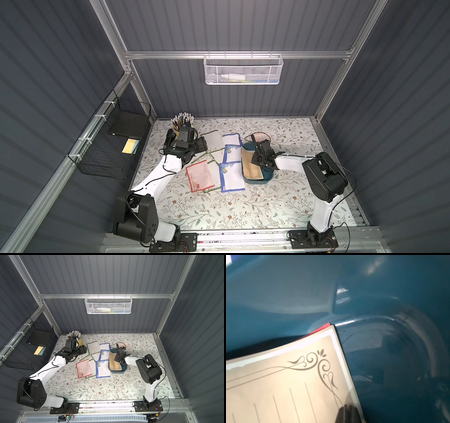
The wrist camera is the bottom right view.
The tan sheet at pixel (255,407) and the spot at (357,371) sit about 7 centimetres from each other.
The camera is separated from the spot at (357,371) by 9 centimetres.
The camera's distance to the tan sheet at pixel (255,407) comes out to 9 centimetres.
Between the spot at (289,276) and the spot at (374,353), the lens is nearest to the spot at (289,276).
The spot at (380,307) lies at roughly 8 centimetres from the camera.
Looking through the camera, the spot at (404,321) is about 8 centimetres away.
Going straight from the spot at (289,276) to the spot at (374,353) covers 6 centimetres.
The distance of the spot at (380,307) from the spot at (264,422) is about 10 centimetres.
